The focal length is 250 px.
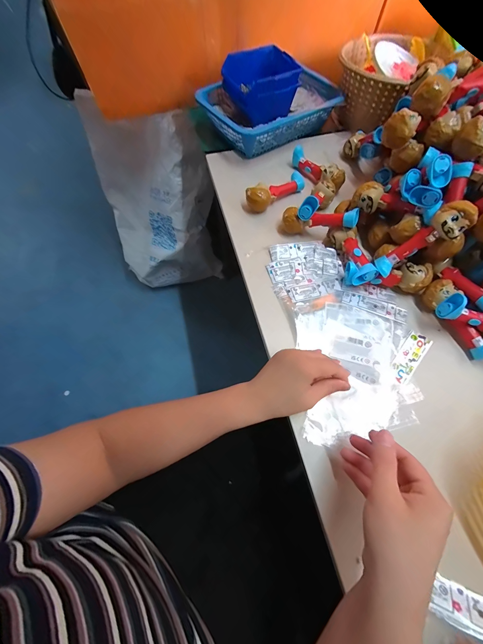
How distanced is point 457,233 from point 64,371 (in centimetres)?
186.7

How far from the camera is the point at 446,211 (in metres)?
0.321

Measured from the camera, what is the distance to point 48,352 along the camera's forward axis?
1481 mm

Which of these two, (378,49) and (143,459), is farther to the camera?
(378,49)

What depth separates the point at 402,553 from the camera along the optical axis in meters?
0.195

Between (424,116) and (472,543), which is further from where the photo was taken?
(424,116)

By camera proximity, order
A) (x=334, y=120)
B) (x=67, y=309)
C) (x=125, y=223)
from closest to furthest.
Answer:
(x=334, y=120)
(x=125, y=223)
(x=67, y=309)

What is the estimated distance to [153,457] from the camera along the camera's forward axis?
0.323m

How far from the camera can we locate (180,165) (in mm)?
813

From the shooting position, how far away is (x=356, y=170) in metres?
0.541

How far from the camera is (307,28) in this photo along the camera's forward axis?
0.583 m

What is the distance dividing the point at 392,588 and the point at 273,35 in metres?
0.950

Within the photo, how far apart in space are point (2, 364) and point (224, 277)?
129.7 centimetres

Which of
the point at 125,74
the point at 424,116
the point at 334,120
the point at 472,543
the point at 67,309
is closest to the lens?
the point at 472,543

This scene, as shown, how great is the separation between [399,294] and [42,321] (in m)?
1.749

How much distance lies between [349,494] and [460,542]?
4.90 inches

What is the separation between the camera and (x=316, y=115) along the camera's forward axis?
1.797 ft

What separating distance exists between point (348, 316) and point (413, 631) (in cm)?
31.4

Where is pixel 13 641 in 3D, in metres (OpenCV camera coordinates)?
(-0.141, 0.198, 0.154)

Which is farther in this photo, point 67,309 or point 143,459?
point 67,309

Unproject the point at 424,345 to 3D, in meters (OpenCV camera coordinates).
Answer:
(0.270, 0.034, 0.365)

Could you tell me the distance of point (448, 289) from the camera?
0.358m

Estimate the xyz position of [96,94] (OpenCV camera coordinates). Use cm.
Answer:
(-41.9, -65.4, 71.3)
